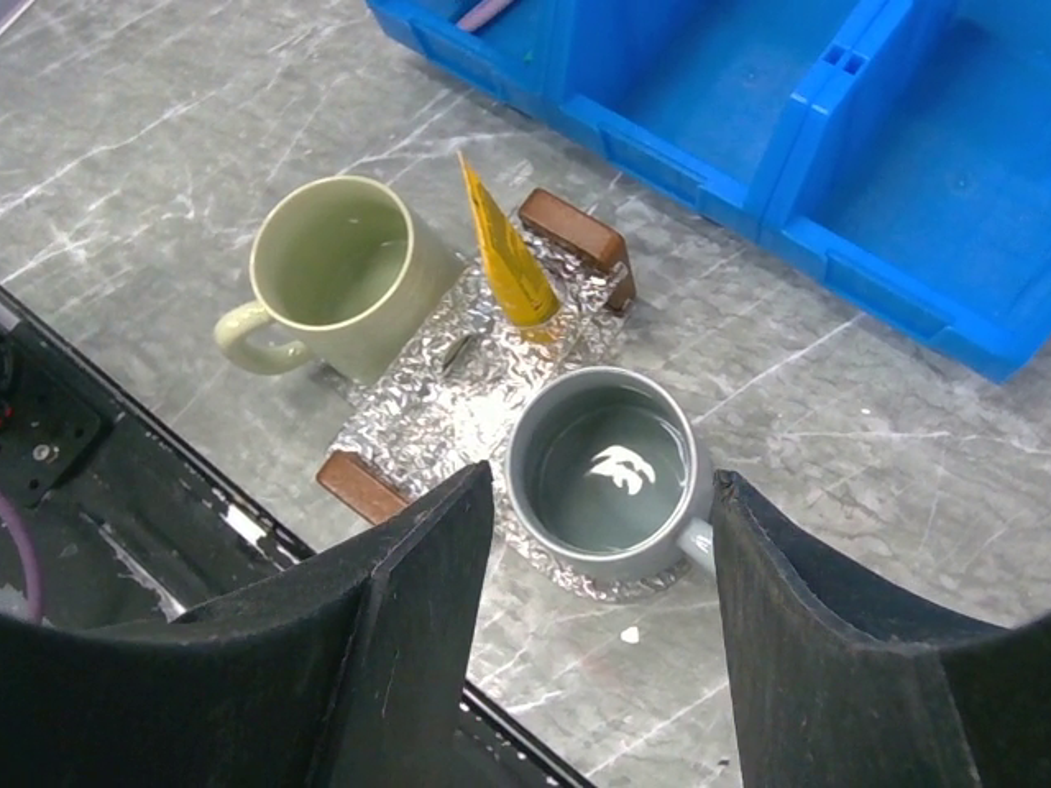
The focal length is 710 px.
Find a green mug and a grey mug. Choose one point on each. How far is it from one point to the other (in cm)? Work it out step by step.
Green mug: pixel (353, 266), depth ≈ 44.7 cm
Grey mug: pixel (610, 468), depth ≈ 41.2 cm
Offset in the image plane ≈ 20.3 cm
Depth offset = 44.7 - 41.2 = 3.5 cm
Distance = sqrt(offset in the image plane^2 + depth offset^2) = sqrt(20.3^2 + 3.5^2) = 20.6 cm
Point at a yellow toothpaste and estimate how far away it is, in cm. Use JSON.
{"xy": [523, 291], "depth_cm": 34.0}
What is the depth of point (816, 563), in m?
0.092
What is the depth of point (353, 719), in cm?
7.5
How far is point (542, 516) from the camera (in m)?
0.364
